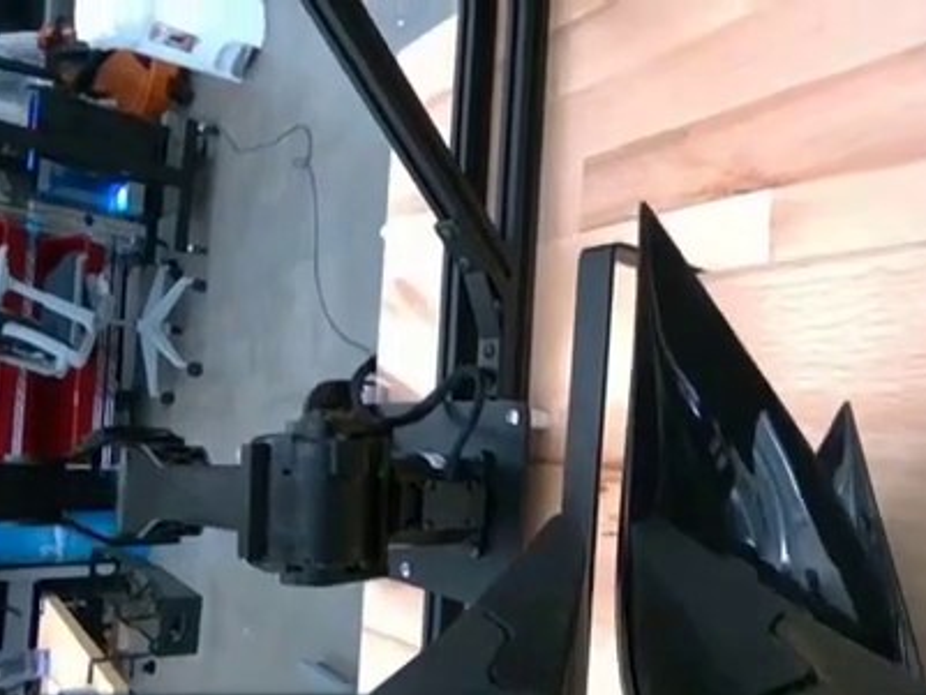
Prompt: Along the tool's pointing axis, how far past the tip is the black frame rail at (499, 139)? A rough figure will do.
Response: 42 centimetres

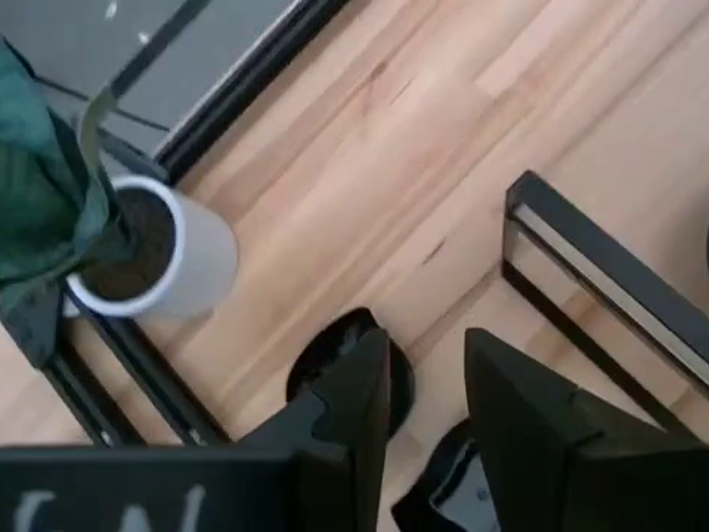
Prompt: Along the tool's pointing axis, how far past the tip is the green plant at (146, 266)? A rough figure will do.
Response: 20 centimetres

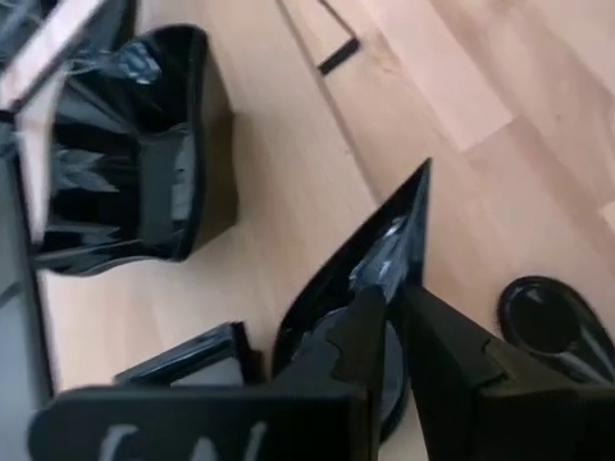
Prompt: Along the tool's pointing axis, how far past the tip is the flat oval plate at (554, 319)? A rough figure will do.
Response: 11 centimetres

